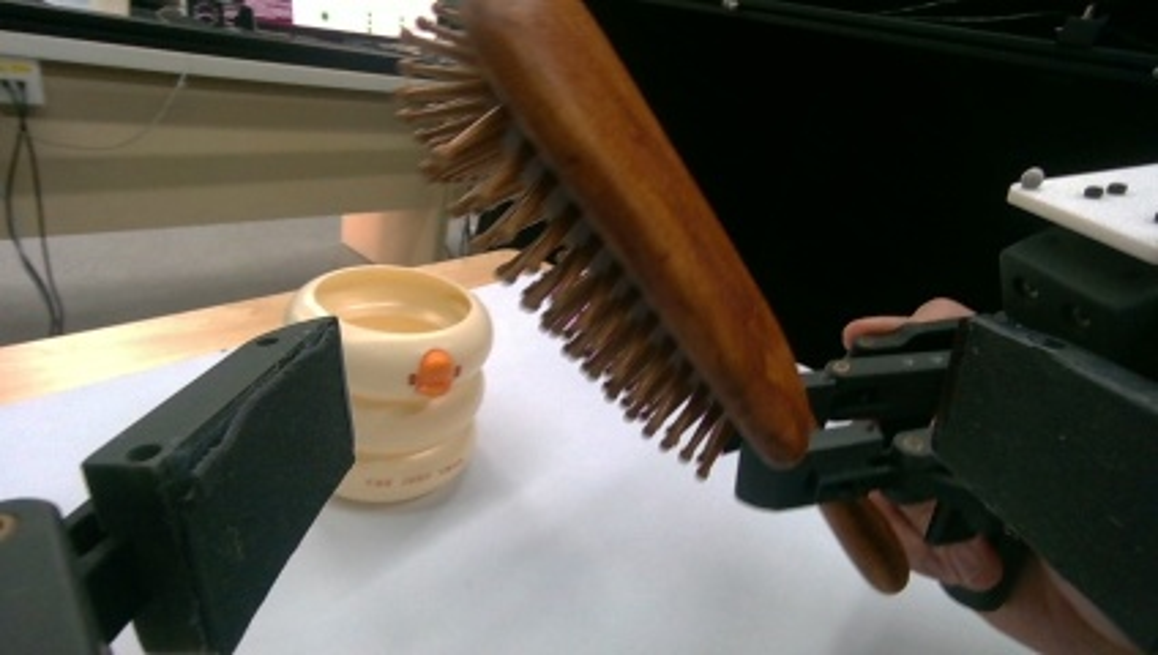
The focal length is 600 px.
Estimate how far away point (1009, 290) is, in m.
0.199
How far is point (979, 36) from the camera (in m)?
0.812
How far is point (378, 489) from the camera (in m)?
0.296
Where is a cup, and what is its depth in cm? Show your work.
Location: (411, 317)
Opposite edges: (373, 265), (436, 486)
Size in pixels = √((436 − 373)² + (486 − 265)²) = 230 px
Real size ≈ 12.5 cm
Depth = focal length × real size ÷ size in pixels = 600 × 12.5 ÷ 230 = 32.6 cm
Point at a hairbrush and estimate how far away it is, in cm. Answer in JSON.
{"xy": [525, 107], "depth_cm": 9.7}
